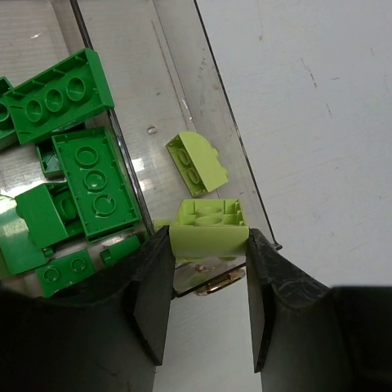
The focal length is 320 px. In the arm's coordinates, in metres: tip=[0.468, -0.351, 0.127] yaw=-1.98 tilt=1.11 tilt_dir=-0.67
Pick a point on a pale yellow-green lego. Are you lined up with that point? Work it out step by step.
Pale yellow-green lego: at (210, 226)
Where the gripper would land if it went straight down: (210, 234)
Offset right in the image ≈ -0.008 m
Offset up in the image ≈ 0.002 m
Image right, in the arm's axes = (cos(yaw), sin(yaw)) = (cos(-1.98), sin(-1.98)) = (-0.398, -0.917)
Image up, in the arm's axes = (-sin(yaw), cos(yaw)) = (0.917, -0.398)
Move = offset right * image right + offset up * image up = -0.008 * (-0.398, -0.917) + 0.002 * (0.917, -0.398) = (0.005, 0.007) m
New position = tip + move = (0.468, -0.351) + (0.005, 0.007) = (0.473, -0.344) m
Distance to move = sqrt(0.005^2 + 0.007^2) = 0.009 m
Lined up (within 0.02 m)? 0.009 < 0.02, so yes
